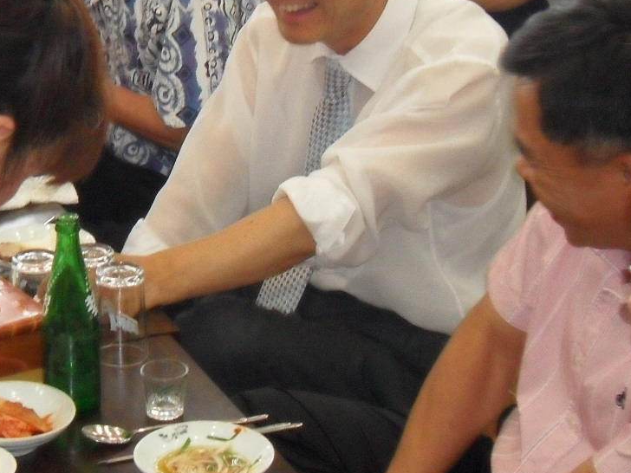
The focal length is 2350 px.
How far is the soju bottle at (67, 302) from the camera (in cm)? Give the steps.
Edge pixels: (77, 219), (77, 412)
Physical span ≈ 21.6 cm
Apparent span = 412 - 219 = 193 px
Distance from the camera = focal length · physical span / apparent span = 2350 · 21.6 / 193 = 263.0 cm
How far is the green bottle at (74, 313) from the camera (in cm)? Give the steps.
Edge pixels: (76, 217), (76, 408)
Physical span ≈ 21.4 cm
Apparent span = 408 - 217 = 191 px
Distance from the camera = focal length · physical span / apparent span = 2350 · 21.4 / 191 = 263.3 cm
